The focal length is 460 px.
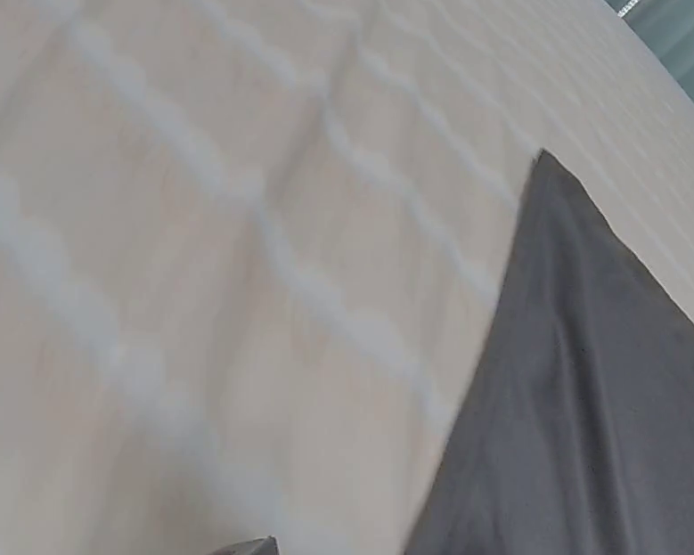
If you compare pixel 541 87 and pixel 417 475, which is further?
pixel 541 87

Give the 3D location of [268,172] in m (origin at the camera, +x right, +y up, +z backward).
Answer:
(-0.035, 0.045, -0.205)

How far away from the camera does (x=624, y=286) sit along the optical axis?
27.9cm

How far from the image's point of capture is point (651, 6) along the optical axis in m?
1.114

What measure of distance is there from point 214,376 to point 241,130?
4.50 inches

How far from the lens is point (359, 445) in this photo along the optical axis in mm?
162

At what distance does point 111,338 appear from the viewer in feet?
0.484

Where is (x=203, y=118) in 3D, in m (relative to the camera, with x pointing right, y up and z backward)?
(-0.066, 0.070, -0.208)

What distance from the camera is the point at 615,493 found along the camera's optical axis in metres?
0.187

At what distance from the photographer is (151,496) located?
5.03 inches

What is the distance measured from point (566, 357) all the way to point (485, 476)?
3.43 inches

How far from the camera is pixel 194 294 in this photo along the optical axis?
0.165m

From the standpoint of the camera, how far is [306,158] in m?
0.221

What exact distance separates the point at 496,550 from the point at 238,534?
0.309ft

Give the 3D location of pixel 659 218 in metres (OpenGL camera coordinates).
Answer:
(0.313, 0.067, -0.401)

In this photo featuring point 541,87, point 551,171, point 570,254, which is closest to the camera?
point 570,254

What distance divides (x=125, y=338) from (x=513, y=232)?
20.9 cm

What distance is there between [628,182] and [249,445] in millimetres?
430

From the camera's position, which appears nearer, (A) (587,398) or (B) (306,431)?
(B) (306,431)

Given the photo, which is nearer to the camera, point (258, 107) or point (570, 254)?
point (258, 107)

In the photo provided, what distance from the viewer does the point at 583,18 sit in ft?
2.306

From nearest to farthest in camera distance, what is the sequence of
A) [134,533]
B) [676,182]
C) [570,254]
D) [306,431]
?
[134,533]
[306,431]
[570,254]
[676,182]

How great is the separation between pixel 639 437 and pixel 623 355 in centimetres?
5.2
